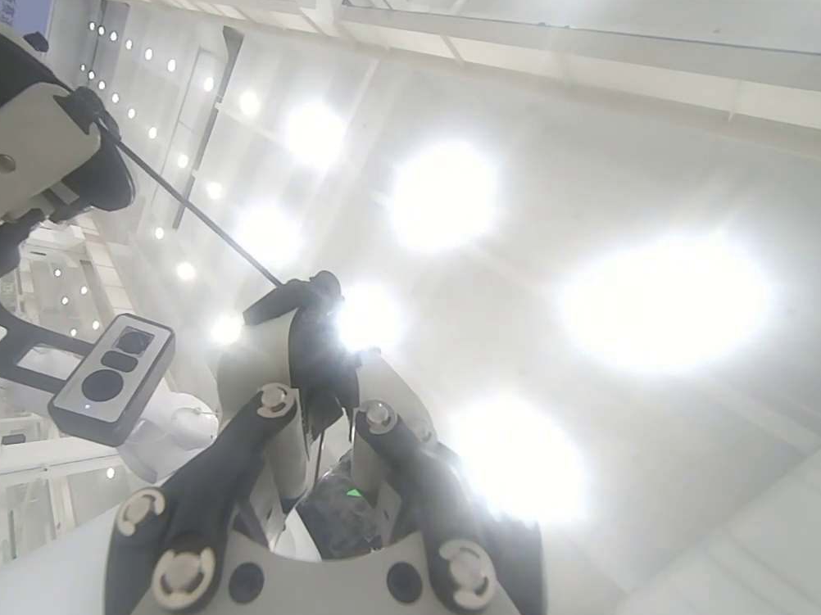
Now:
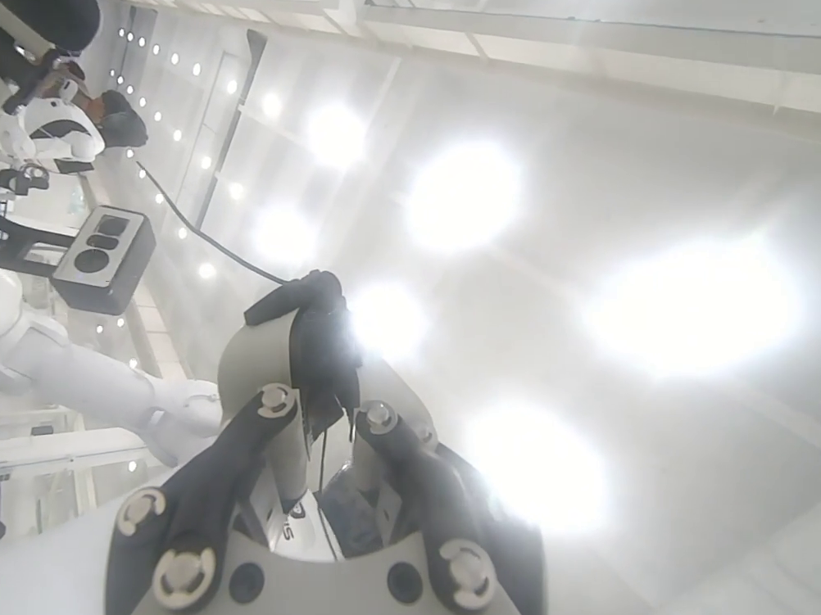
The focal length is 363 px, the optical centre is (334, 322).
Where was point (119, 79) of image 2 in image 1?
[90, 75]
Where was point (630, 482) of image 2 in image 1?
[604, 473]
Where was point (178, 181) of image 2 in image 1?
[154, 179]
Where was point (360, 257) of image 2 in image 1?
[342, 257]
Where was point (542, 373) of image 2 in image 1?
[520, 370]
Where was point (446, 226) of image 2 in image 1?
[426, 226]
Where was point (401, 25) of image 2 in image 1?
[379, 26]
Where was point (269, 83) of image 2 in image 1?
[247, 81]
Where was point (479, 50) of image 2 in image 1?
[455, 53]
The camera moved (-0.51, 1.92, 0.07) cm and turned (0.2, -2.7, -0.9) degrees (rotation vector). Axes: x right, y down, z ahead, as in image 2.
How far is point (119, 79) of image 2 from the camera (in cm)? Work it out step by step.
In image 1: (90, 75)
Lens distortion: small
With the camera's turn undone = (90, 75) rotated by (-0.2, 2.7, 0.9) degrees = (118, 81)
Shift in y = 81 - 79 = 2 px, too small to triangulate
Depth ≈ 706.9 cm
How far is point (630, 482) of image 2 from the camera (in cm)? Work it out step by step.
In image 1: (604, 473)
Lens distortion: small
With the camera's turn undone = (604, 473) rotated by (-0.2, 2.7, 0.9) degrees = (629, 485)
Shift in y = 485 - 482 = 3 px, too small to triangulate
Depth ≈ 361.3 cm
